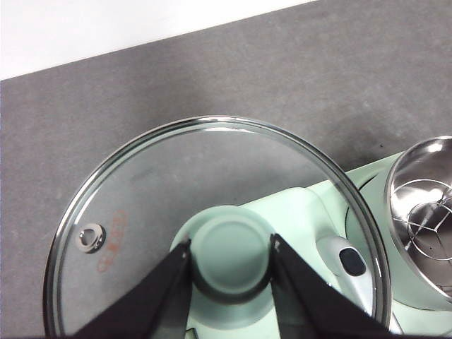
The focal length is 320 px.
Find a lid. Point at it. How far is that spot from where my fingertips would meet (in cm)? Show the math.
Where the fingertips would meet: at (233, 246), depth ≈ 12.3 cm
Lid: at (219, 181), depth ≈ 41.4 cm
Forward = object depth − fingertip depth = 41.4 − 12.3 = 29.1 cm
Right of the fingertips ≈ -1.7 cm
Down from the fingertips ≈ -1.4 cm
Straight-line distance = √(forward² + right² + down²) = √(29.1² + (-1.7)² + (-1.4)²) = 29.2 cm
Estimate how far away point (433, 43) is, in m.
0.544
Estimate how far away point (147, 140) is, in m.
0.169
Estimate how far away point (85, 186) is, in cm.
15.9
